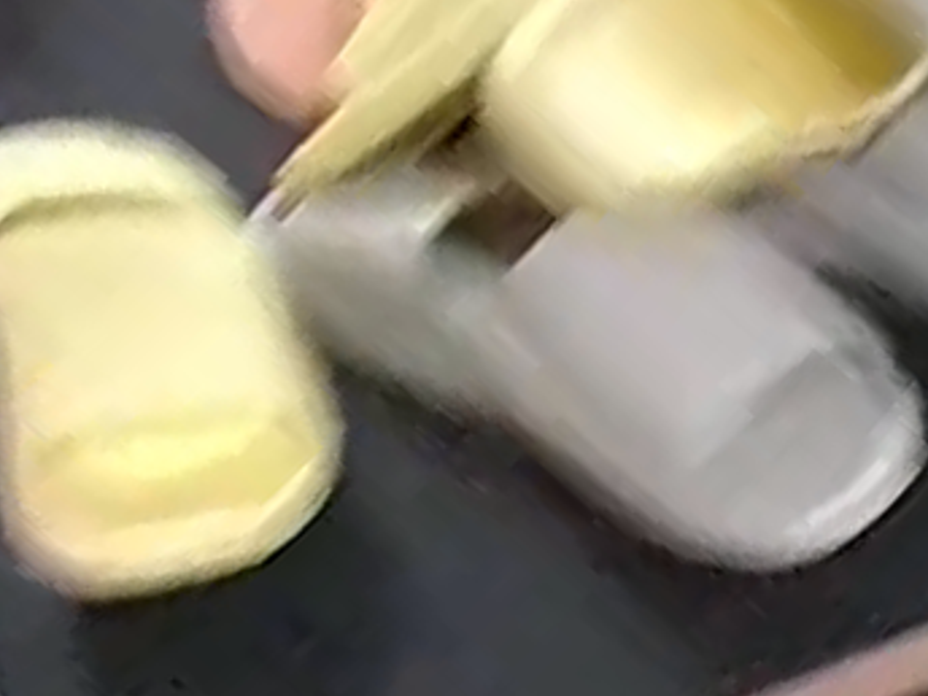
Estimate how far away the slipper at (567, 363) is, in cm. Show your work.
Edge pixels: (275, 198), (860, 537)
Actual size across the view ≈ 23.7 cm
Apparent size = √((860 − 275)² + (537 − 198)²) = 676 px
Focal length ≈ 1800 px
Distance = focal length × actual size ÷ apparent size = 1800 × 23.7 ÷ 676 = 63.1 cm
